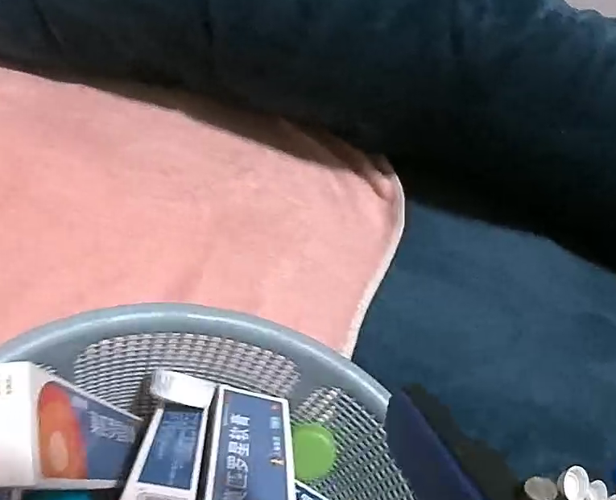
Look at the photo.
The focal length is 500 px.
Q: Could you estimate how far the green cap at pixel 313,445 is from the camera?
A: The camera is 24.3 centimetres from the green cap at pixel 313,445.
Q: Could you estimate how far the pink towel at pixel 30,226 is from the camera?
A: The camera is 30.4 centimetres from the pink towel at pixel 30,226.
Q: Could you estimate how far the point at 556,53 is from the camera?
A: The camera is 39.9 centimetres from the point at 556,53.
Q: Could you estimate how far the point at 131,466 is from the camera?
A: The camera is 16.4 centimetres from the point at 131,466.
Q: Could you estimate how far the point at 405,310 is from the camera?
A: The camera is 40.6 centimetres from the point at 405,310.
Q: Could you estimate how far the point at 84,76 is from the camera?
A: The camera is 45.5 centimetres from the point at 84,76.
